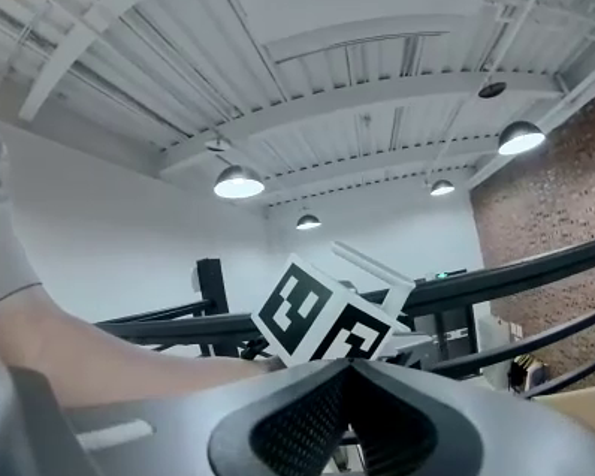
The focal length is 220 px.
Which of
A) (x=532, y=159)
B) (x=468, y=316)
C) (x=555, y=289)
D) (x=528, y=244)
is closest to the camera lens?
(x=555, y=289)

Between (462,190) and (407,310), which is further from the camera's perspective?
(462,190)

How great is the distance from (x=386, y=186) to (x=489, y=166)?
2.603 m

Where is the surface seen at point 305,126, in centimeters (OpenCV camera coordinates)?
(6.8, -157.9, 307.3)

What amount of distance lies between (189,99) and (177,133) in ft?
2.224

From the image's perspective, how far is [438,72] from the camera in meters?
1.943

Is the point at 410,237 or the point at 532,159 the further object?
the point at 410,237

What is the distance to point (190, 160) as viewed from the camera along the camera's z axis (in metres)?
2.969

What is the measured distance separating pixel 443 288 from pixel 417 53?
100.32 inches

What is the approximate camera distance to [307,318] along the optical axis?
0.467 ft

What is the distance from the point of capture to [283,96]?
2440mm

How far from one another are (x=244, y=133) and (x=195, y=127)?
725 millimetres

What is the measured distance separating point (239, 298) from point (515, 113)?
20.323 feet

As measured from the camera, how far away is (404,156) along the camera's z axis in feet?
12.578

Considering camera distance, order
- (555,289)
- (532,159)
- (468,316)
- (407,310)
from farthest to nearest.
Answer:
(468,316) > (532,159) > (555,289) > (407,310)

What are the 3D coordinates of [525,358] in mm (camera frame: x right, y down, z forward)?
(4386, 2469, 2675)

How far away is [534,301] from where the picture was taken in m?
2.657

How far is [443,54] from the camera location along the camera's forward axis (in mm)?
1685

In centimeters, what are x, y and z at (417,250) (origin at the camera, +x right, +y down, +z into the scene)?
(305.7, 31.8, 521.1)

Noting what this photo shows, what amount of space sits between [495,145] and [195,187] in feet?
18.871

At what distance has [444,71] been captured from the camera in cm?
190.6

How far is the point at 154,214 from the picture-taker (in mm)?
3015

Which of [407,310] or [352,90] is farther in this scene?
[352,90]
